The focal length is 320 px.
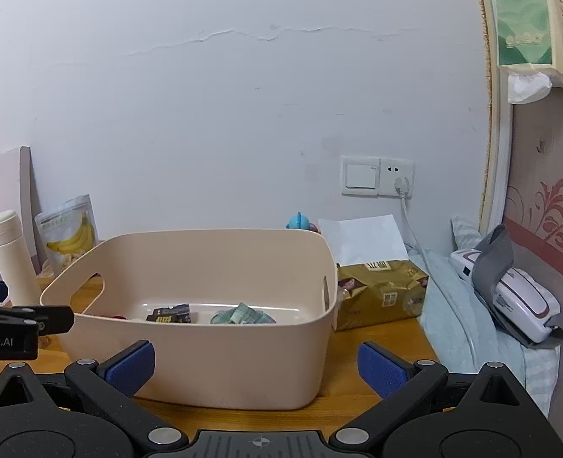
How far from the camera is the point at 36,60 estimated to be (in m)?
0.551

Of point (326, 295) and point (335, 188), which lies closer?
point (326, 295)

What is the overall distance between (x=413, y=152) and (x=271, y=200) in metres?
0.351

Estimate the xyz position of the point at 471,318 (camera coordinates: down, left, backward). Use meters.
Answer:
(0.123, -0.288, -0.401)

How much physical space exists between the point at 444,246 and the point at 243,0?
76.2 centimetres

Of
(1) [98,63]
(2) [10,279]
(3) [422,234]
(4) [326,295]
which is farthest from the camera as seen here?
(3) [422,234]

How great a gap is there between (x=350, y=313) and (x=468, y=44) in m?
0.708

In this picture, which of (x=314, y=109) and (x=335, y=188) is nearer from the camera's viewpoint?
(x=314, y=109)

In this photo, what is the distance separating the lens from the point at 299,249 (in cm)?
40.5

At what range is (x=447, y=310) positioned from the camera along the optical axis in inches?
16.49

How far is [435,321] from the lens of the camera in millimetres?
402

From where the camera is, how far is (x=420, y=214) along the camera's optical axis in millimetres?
732

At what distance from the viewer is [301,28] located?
1.916 ft

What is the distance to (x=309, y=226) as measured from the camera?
63.5 cm

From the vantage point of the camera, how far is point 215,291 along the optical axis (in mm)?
433

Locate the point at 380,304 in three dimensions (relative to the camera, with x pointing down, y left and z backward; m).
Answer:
(0.093, -0.127, -0.382)

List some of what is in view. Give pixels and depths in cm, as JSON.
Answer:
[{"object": "gold packet", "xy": [381, 298], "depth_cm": 37.9}]

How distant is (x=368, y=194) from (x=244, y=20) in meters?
0.477
